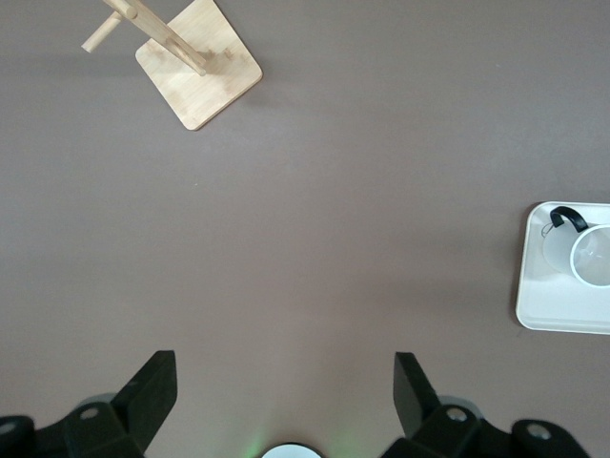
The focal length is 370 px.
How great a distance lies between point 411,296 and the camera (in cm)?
65.0

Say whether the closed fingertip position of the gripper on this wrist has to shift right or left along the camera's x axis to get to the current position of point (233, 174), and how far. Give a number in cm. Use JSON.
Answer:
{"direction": "left", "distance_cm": 12.0}

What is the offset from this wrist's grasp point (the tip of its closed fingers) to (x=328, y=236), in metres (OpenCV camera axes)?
(0.046, -0.057, 0.481)

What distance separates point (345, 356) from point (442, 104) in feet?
1.53

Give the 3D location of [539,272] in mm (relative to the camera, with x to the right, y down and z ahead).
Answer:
(394, 67, 622)

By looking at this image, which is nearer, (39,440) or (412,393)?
(39,440)

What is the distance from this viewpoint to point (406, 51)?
1.941 ft

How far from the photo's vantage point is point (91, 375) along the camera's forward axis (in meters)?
0.72

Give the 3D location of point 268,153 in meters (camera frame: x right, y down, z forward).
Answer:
(-0.068, -0.136, 0.633)

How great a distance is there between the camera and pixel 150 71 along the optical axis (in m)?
0.62

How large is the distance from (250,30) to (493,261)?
56.5 centimetres

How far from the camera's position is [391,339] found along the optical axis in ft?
2.18

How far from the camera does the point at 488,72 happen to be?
0.59m

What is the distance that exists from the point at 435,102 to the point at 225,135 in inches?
13.93

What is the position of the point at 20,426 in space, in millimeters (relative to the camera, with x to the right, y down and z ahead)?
(-76, 51, 97)

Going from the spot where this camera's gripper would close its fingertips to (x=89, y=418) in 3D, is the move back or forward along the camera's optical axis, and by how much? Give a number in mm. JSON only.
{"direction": "back", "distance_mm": 62}

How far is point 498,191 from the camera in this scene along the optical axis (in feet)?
2.01

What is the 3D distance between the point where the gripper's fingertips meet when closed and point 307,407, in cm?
59.6

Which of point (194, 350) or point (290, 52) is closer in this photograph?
point (290, 52)

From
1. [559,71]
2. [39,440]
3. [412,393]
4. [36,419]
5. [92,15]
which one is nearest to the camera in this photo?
[39,440]

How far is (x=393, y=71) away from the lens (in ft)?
1.96

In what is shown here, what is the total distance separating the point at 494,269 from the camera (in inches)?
24.87

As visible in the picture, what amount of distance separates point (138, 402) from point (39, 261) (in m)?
0.74

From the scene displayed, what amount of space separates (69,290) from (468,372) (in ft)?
2.49

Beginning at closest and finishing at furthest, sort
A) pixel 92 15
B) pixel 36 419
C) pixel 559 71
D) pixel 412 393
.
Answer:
pixel 412 393
pixel 559 71
pixel 92 15
pixel 36 419

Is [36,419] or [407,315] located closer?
[407,315]

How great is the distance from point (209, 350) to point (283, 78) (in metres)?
0.51
